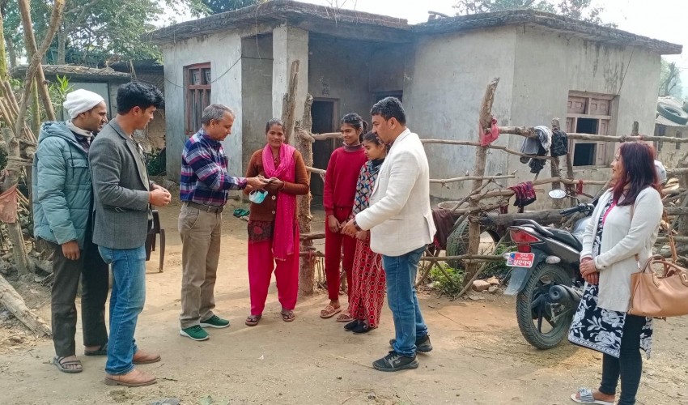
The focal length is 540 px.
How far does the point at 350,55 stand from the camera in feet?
36.3

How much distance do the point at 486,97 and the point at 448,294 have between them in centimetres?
190

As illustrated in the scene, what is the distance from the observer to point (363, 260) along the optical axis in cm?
416

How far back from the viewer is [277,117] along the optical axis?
906 centimetres

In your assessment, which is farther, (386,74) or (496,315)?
(386,74)

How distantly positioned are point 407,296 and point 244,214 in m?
1.67

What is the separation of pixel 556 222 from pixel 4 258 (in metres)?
5.52

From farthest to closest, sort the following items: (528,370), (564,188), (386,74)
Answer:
(386,74) → (564,188) → (528,370)

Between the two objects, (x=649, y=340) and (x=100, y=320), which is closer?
(x=649, y=340)

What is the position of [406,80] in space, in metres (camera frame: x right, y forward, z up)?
(1.20, 10.33, 2.33)

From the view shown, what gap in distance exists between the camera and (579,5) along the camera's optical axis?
65.0ft

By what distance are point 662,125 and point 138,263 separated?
17.4 m

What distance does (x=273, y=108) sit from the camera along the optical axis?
30.6 feet

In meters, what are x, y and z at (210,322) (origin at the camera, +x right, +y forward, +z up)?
(-1.05, 4.25, -0.95)

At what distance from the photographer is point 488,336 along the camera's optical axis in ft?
13.7

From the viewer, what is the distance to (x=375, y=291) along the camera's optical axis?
4.13 meters

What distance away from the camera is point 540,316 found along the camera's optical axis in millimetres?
3926

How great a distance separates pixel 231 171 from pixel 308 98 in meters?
5.85

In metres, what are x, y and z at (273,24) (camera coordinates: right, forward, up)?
(-1.17, 8.98, 2.96)

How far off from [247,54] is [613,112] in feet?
23.2

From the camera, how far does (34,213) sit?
3.38 metres

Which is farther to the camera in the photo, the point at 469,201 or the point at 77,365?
the point at 469,201

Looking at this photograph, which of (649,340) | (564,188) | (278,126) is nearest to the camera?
(649,340)
